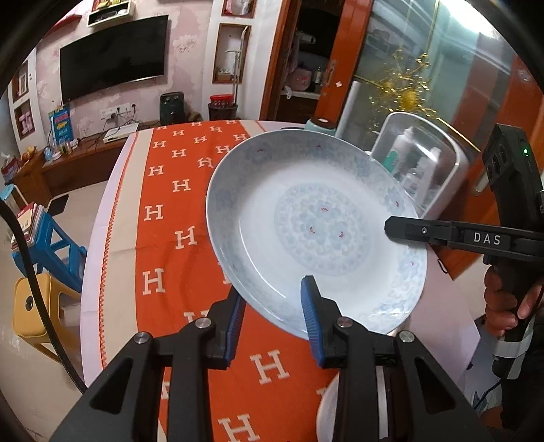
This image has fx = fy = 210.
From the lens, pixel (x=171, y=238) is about 385 millimeters away.
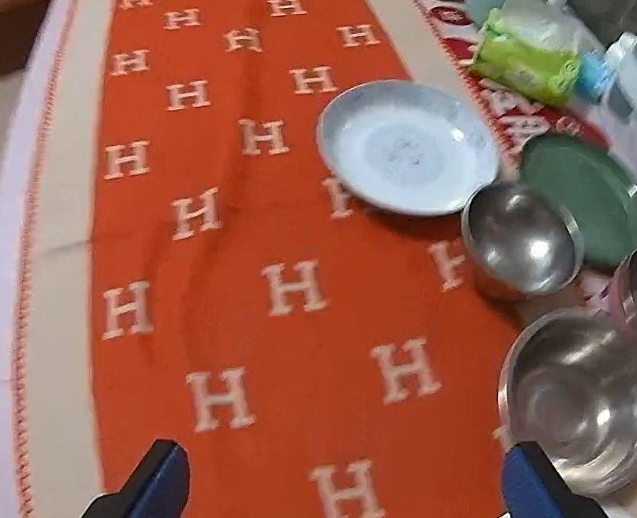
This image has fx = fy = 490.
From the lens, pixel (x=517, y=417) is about 352 millimeters away.
